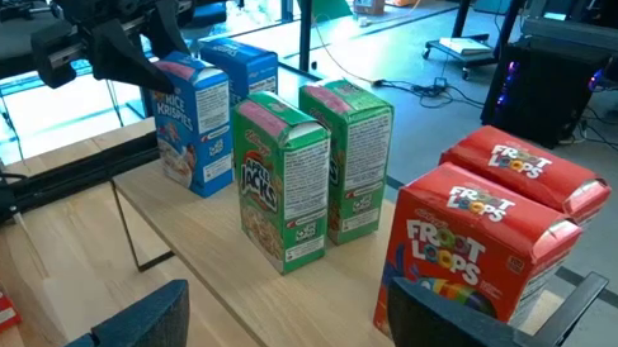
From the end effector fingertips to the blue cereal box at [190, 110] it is 12 in.
